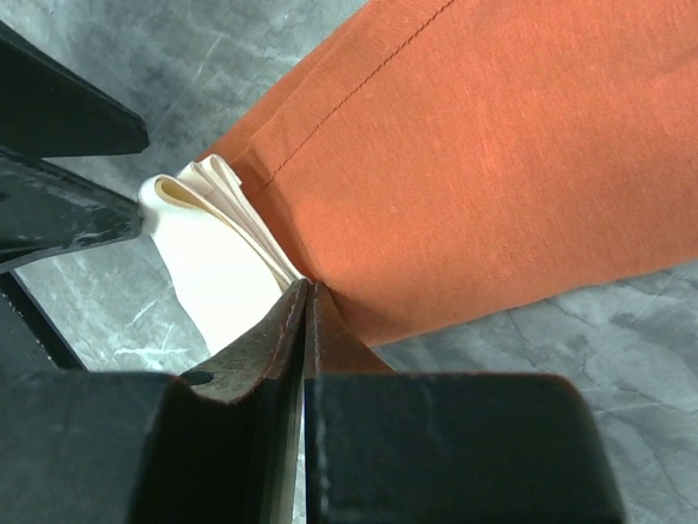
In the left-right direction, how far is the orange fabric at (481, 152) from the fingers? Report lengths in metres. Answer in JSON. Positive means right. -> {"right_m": 0.042}
